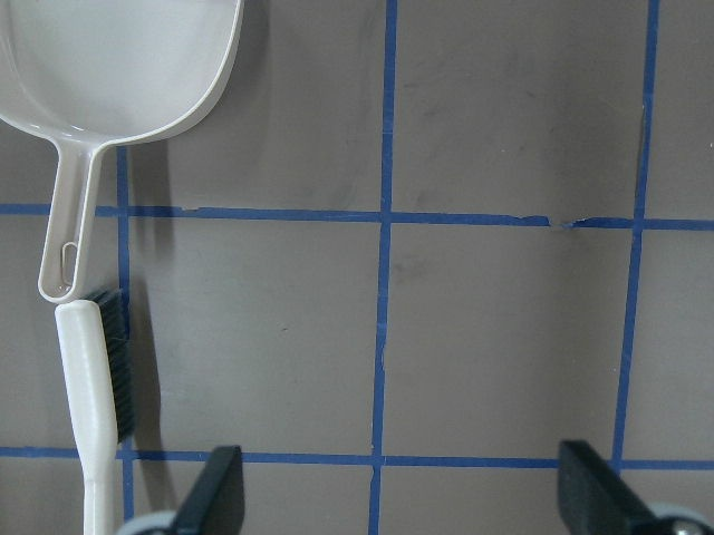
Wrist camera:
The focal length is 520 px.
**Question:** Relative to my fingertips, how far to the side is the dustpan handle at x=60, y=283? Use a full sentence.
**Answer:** Laterally, the dustpan handle at x=60, y=283 lies away from the gripper tips by 10.5in to the left.

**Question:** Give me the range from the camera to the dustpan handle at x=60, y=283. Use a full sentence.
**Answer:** The range from the camera to the dustpan handle at x=60, y=283 is 17.2in.

